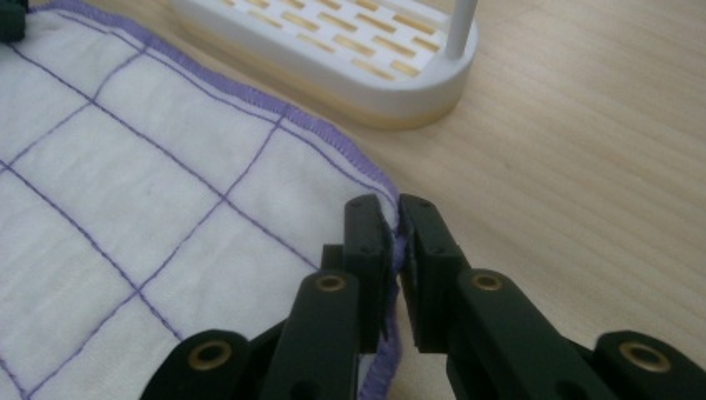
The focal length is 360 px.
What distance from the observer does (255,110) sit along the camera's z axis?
0.16m

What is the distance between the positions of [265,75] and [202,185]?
6.3cm

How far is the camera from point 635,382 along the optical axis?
4.9 centimetres

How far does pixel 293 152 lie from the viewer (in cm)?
14.7

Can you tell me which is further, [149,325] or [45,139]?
[45,139]

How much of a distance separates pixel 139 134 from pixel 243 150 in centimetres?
5.2

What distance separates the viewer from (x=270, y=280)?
0.12m

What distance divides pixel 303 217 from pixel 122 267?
0.07 meters

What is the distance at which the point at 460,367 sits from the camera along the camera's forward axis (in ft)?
0.23

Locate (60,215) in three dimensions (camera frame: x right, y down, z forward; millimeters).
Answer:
(-119, 6, 146)

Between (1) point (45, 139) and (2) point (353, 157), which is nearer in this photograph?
(2) point (353, 157)

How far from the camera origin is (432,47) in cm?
16.2

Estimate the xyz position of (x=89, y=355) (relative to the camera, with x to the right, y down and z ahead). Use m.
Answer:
(-0.090, 0.053, 0.122)

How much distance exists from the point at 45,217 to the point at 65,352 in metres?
0.06

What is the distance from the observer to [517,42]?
178 mm

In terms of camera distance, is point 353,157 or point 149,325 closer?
point 149,325

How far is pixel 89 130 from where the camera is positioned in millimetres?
164

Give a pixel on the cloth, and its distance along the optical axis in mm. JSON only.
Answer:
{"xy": [125, 207], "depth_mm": 139}
